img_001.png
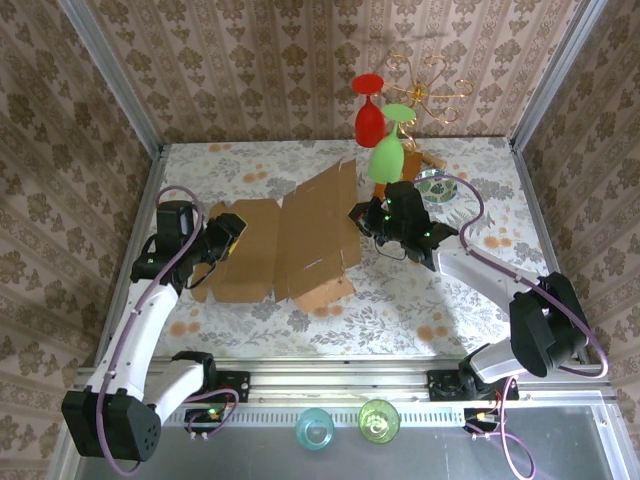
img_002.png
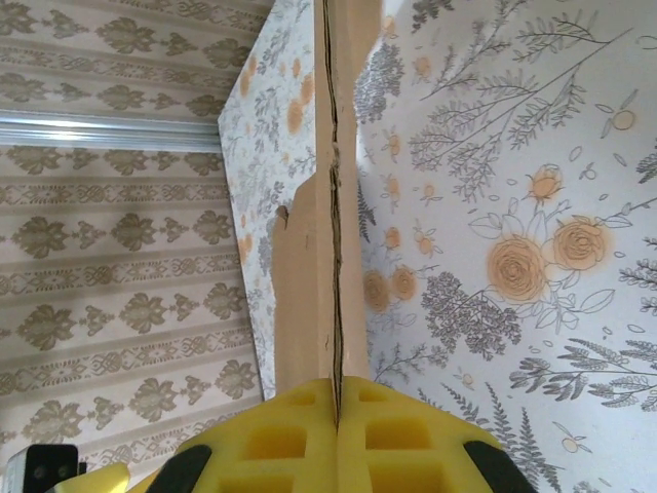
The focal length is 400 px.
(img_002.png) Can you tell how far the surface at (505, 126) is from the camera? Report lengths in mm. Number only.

245

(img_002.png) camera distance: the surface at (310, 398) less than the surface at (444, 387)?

yes

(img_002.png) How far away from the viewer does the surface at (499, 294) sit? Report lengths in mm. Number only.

259

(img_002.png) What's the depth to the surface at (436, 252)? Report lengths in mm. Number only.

303

